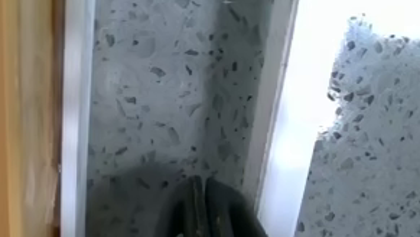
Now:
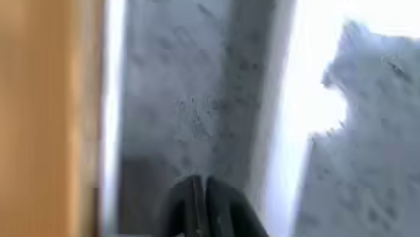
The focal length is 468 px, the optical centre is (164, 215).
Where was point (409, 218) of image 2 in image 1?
out of view
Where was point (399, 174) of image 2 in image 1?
out of view
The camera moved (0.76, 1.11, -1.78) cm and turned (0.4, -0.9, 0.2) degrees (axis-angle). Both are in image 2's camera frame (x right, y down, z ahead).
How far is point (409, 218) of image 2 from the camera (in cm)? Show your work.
Match in image 1: out of view, so can't triangulate
Estimated depth ≈ 17.1 cm
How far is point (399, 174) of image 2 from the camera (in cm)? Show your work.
Match in image 1: out of view, so can't triangulate
Estimated depth ≈ 16.5 cm
